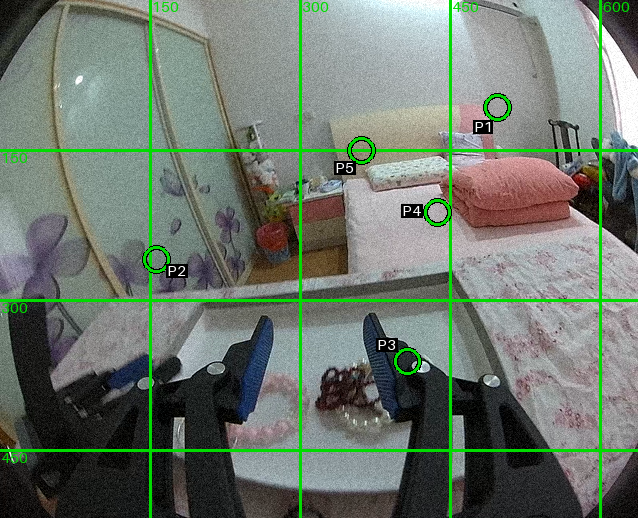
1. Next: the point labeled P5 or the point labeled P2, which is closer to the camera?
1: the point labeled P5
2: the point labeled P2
2
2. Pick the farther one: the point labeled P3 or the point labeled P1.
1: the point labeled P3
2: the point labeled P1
2
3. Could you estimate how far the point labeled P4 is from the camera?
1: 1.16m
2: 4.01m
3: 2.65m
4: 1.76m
1
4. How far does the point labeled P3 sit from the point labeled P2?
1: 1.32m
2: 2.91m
1
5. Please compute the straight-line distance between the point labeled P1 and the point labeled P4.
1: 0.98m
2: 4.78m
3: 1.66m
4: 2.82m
3
